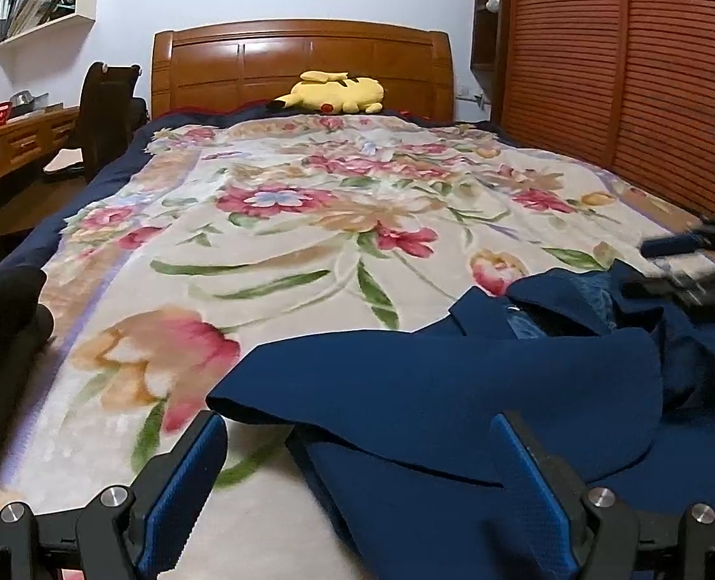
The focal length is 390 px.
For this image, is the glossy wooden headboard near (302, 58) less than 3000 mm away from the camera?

Yep.

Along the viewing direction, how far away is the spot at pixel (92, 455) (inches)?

It's roughly 7.3 in from the lens.

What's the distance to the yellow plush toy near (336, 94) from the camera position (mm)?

Around 1411 mm.

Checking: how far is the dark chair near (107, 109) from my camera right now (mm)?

The dark chair near (107, 109) sits about 931 mm away.

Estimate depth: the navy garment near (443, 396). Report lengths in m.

About 0.190 m from the camera.

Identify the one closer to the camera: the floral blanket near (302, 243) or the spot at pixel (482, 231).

The floral blanket near (302, 243) is closer.

